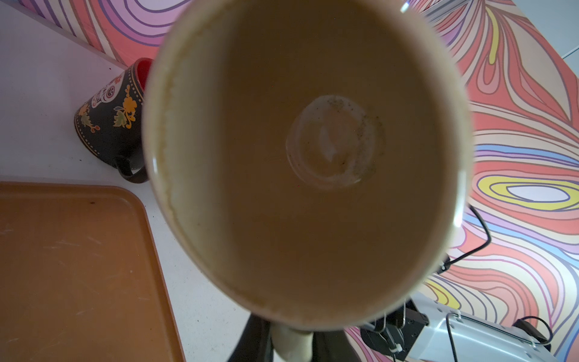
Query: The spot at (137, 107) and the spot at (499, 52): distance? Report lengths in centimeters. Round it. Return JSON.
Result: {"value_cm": 90}
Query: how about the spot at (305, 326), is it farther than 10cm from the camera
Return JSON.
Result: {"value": false}
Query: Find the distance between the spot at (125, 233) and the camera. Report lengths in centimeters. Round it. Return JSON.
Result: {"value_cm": 25}
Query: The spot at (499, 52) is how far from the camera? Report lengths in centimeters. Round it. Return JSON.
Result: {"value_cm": 59}
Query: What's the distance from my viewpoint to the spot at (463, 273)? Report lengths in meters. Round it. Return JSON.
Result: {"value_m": 0.57}
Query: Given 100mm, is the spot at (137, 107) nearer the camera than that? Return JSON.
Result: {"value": false}
